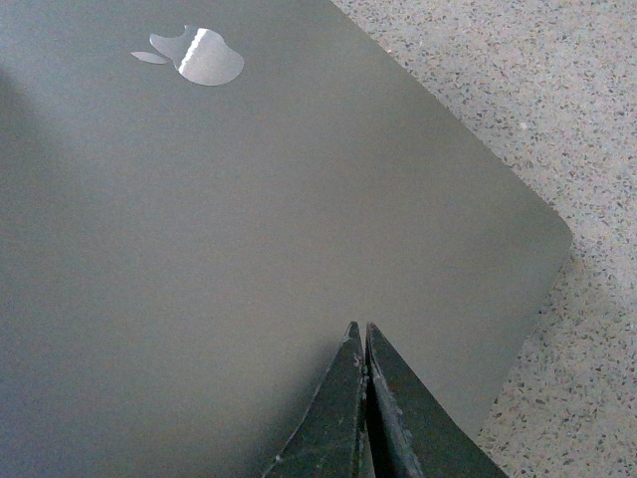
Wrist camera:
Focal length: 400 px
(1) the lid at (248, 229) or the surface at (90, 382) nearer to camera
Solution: The surface at (90, 382)
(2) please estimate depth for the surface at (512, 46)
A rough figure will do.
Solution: About 23 centimeters
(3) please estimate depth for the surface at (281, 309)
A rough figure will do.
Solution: About 11 centimeters
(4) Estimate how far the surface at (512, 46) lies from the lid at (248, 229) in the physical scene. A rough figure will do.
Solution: About 21 centimeters
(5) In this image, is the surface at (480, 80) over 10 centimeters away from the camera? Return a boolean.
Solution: True
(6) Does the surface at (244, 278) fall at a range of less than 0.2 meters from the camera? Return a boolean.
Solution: True
